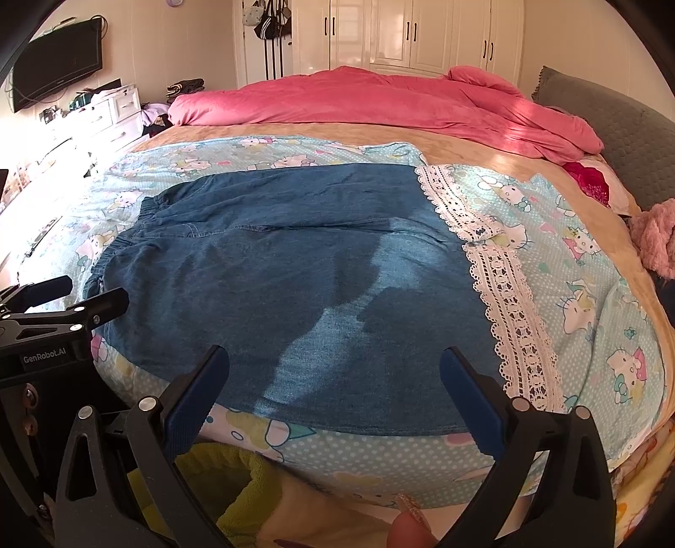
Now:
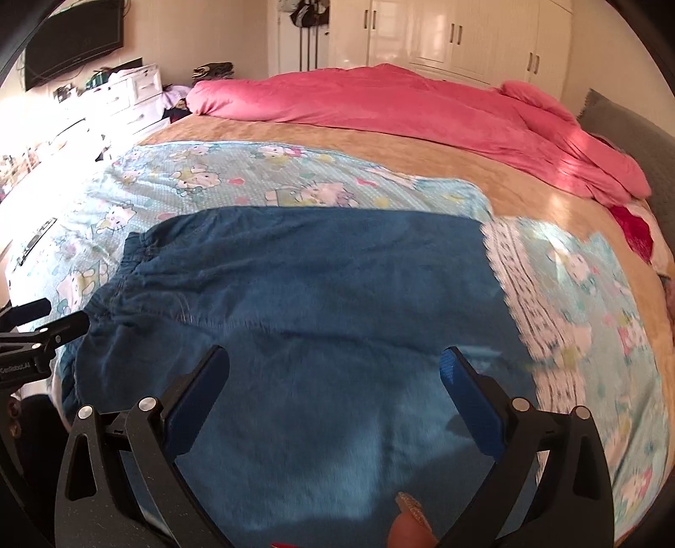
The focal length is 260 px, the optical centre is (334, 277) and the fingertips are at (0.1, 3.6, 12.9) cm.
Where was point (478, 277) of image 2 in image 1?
[410, 197]
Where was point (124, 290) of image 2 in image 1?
[144, 228]
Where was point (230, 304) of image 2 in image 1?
[228, 222]
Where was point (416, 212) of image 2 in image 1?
[359, 163]
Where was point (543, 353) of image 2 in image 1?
[472, 237]
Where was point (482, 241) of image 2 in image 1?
[415, 177]
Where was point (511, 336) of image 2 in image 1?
[440, 227]
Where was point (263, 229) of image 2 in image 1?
[248, 182]
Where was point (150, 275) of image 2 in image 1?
[166, 216]
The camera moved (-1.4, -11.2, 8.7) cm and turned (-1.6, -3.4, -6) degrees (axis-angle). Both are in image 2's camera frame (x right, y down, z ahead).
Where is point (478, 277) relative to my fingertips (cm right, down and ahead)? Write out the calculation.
Match in image 1: (410, 197)
Lens distortion: too large to triangulate
Depth: about 25.9 cm
Right of the camera: about 16.1 cm
Down from the camera: about 0.0 cm
From the fingertips = (right, down, depth) - fingertips = (16.1, 0.0, 25.9) - (0.1, 3.6, 12.9) = (16.0, -3.6, 13.0) cm
Between the fingers? no
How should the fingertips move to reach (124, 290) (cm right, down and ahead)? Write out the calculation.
Match in image 1: (144, 228)
Lens distortion: too large to triangulate
Depth: about 20.2 cm
Right of the camera: about -21.7 cm
Down from the camera: about 1.3 cm
From the fingertips = (right, down, depth) - fingertips = (-21.7, 1.3, 20.2) - (0.1, 3.6, 12.9) = (-21.8, -2.3, 7.3) cm
Between the fingers? no
